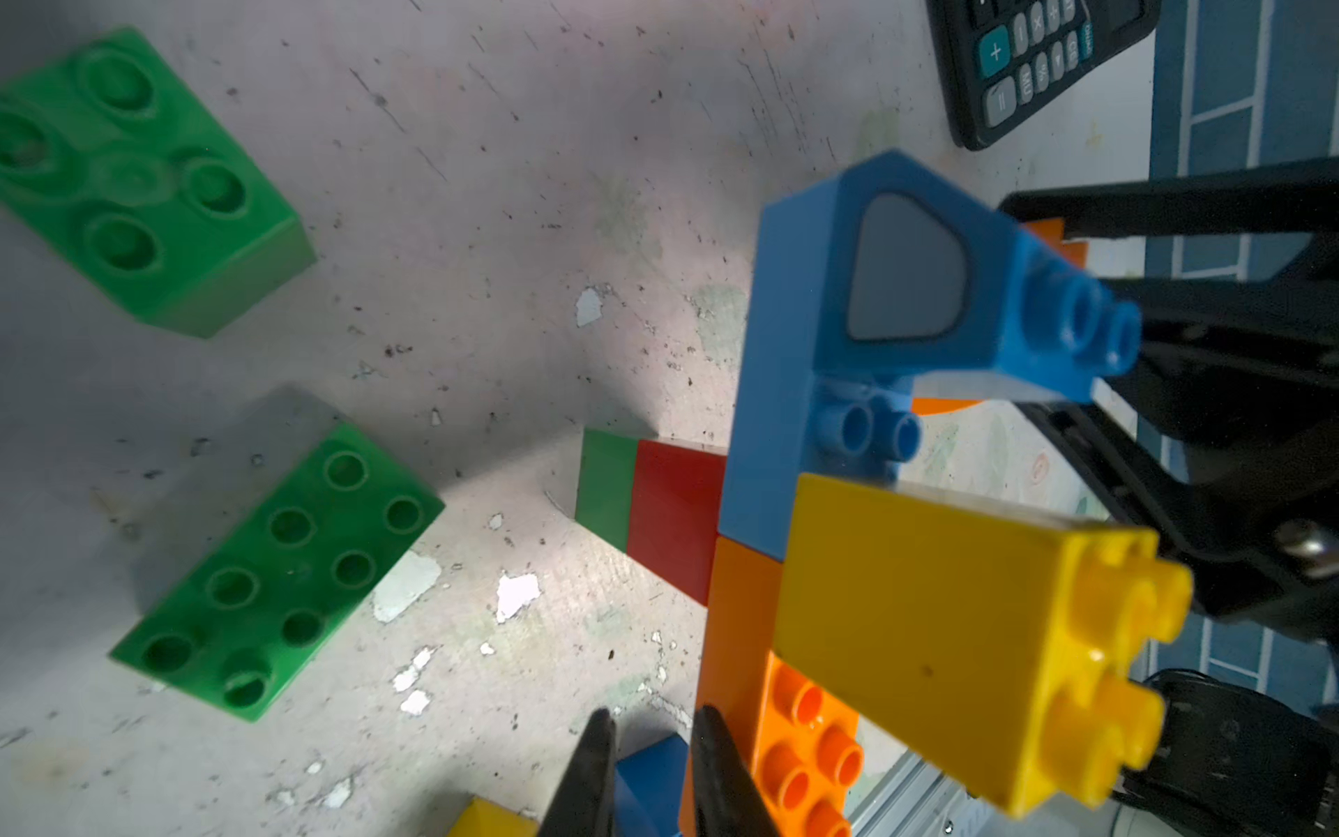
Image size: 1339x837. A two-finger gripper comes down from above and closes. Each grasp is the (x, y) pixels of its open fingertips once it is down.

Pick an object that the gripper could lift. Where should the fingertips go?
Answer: [[203, 483], [393, 608]]

